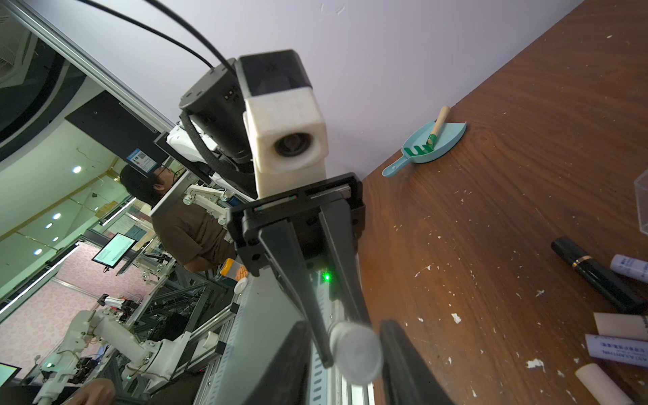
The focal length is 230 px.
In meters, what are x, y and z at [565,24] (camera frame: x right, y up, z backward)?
(0.518, 0.374, -0.504)

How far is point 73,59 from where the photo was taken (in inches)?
20.88

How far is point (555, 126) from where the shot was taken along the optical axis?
0.370 metres

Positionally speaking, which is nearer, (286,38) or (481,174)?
(481,174)

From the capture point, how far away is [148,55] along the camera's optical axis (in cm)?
54.9

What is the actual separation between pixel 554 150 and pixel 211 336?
1008 millimetres

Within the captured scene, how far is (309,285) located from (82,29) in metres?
0.803

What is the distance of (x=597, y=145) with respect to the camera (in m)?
0.310

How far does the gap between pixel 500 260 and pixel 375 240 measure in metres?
0.245

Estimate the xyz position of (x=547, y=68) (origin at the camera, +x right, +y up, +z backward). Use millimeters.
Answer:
(437, 257, -462)

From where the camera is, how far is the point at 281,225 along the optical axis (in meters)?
0.149

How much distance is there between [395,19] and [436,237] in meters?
0.480

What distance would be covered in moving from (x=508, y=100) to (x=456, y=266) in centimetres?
38.0

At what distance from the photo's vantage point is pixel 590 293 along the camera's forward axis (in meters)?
0.230

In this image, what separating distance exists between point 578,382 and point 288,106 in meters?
0.324

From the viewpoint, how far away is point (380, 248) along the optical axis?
0.487 m

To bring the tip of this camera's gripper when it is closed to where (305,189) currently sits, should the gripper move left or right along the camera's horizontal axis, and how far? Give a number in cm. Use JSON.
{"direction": "left", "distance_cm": 2.1}

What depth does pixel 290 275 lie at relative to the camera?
0.437 feet

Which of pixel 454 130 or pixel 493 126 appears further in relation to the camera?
pixel 454 130

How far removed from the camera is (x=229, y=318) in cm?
80.0

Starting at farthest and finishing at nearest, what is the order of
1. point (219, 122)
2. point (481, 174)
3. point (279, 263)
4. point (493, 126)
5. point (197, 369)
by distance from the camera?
point (197, 369) → point (493, 126) → point (481, 174) → point (219, 122) → point (279, 263)

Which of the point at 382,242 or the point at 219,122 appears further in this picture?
the point at 382,242

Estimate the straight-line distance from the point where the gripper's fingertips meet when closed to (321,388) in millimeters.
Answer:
373

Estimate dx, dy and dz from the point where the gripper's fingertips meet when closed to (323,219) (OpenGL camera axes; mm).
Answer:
(-7, 40, -56)

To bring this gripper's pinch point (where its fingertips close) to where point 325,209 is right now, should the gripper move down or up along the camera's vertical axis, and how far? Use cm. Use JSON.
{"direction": "up", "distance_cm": 4.6}

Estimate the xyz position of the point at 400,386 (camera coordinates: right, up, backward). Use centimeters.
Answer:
(2.0, -5.2, -6.8)

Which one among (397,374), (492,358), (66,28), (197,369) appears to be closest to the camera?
(397,374)
